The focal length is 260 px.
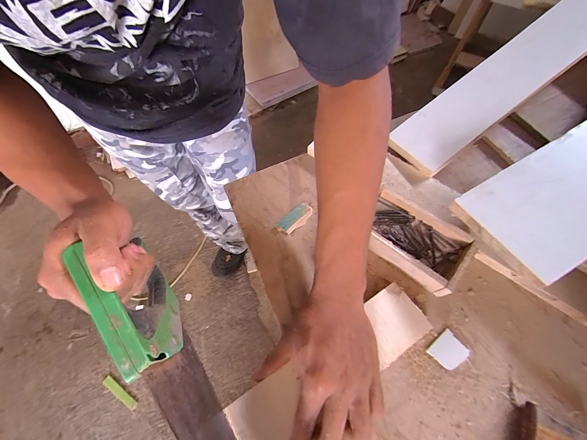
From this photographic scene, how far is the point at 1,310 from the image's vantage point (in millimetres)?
1048

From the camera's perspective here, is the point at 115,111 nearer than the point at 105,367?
Yes

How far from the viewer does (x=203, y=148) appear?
0.538 m

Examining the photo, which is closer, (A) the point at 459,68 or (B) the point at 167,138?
(B) the point at 167,138

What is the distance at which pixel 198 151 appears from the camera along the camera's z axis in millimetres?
546

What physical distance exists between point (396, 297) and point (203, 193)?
2.226ft

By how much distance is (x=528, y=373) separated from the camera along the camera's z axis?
289 millimetres

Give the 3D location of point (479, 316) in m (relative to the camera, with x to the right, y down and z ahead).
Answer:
(0.229, 0.119, 0.317)

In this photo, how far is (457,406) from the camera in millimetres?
279

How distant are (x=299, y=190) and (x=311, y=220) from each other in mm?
54

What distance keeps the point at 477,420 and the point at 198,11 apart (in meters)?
0.552

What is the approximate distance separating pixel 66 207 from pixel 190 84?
295 millimetres

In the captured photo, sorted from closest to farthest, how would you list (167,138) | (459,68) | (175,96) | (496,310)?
(496,310), (175,96), (167,138), (459,68)

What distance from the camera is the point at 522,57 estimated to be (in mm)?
530

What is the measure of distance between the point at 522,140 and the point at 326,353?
45.7cm

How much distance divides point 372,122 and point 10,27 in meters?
0.323

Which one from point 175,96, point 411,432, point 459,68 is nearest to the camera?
point 411,432

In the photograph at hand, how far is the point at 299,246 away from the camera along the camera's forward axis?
0.371 meters

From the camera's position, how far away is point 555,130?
408 millimetres

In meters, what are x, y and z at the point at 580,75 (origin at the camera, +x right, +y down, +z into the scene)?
(0.523, -0.262, 0.469)

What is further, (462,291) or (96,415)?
(96,415)

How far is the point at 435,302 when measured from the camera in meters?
0.328

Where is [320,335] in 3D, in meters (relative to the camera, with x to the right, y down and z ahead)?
(0.027, 0.115, 0.258)
